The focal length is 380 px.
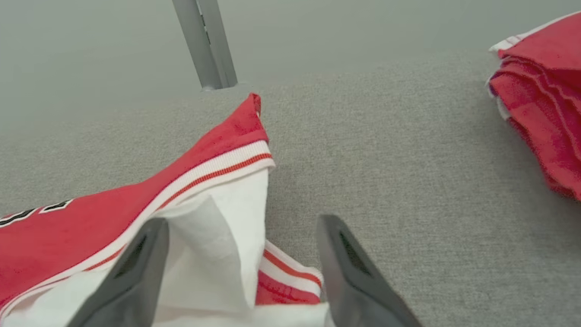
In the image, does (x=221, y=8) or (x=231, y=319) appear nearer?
(x=231, y=319)

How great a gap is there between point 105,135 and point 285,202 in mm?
218

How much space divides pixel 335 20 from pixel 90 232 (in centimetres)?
53.7

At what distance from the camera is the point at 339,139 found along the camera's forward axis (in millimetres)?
268

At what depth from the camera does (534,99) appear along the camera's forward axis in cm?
21.0

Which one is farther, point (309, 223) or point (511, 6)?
point (511, 6)

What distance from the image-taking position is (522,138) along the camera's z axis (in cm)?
24.3

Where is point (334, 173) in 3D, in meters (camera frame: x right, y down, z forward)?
(0.026, 0.007, 0.239)

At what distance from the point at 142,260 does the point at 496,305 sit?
0.145 m

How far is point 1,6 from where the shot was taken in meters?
0.642

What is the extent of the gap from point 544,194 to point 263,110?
7.90 inches

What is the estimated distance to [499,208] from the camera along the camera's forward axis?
200 mm

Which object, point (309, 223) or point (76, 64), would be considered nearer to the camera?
point (309, 223)

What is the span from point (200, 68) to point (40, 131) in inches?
14.29

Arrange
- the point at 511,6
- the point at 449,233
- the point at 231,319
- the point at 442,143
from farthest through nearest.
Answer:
the point at 511,6 → the point at 442,143 → the point at 449,233 → the point at 231,319

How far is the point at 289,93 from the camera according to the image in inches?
13.81

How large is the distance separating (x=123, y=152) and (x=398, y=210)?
0.222m

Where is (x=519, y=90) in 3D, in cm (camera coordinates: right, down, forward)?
(11.7, -3.7, 21.8)

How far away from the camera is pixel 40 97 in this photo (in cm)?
75.1

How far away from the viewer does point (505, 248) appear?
18.2 centimetres

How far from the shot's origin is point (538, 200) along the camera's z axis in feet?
0.662

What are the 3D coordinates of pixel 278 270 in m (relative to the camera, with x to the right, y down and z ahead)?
(-0.005, 0.051, 0.175)

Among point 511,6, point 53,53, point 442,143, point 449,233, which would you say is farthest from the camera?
point 53,53
